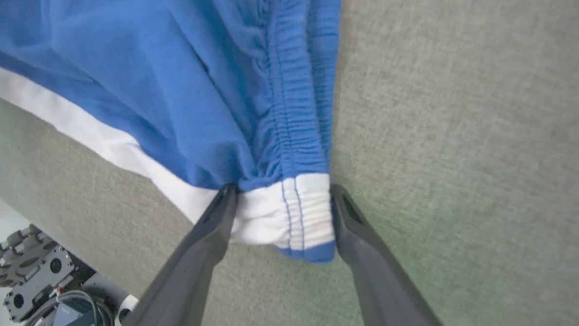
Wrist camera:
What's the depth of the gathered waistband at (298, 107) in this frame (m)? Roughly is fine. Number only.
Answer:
0.09
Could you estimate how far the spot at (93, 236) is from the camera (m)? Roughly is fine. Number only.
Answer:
0.14
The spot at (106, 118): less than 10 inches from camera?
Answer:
Yep
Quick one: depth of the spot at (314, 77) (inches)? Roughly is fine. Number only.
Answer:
4
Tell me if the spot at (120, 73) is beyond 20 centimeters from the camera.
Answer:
Nope
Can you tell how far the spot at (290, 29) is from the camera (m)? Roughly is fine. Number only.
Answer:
0.09
